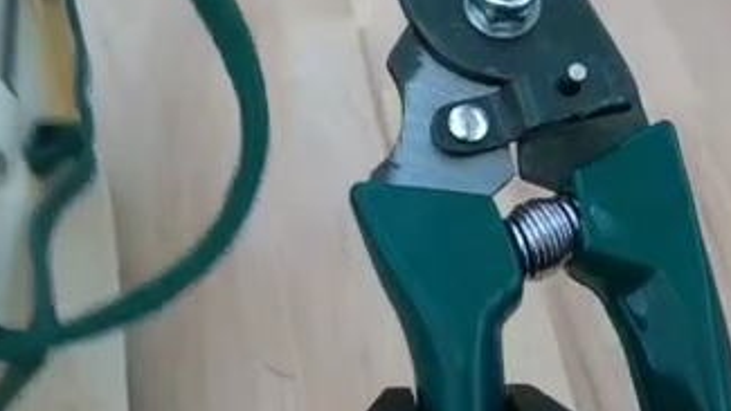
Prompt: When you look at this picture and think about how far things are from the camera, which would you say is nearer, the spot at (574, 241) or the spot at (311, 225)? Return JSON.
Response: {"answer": "spot at (574, 241)"}

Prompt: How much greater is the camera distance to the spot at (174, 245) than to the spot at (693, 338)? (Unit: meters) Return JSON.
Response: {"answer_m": 0.193}

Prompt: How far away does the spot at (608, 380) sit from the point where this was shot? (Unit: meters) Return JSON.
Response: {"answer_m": 0.252}

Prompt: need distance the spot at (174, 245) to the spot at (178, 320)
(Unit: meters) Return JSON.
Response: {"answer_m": 0.033}

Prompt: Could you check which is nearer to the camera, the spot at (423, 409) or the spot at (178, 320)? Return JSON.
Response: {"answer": "spot at (423, 409)"}

